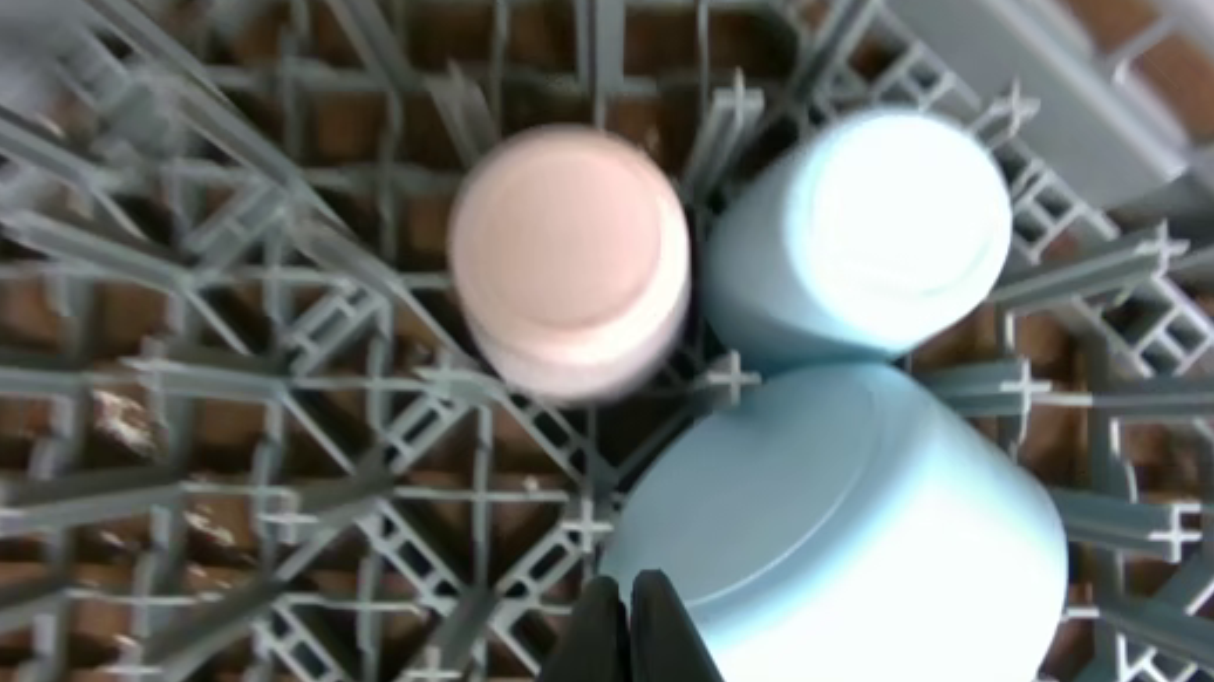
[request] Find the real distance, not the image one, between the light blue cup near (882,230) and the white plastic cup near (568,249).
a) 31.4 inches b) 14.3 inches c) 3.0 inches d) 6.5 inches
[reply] c
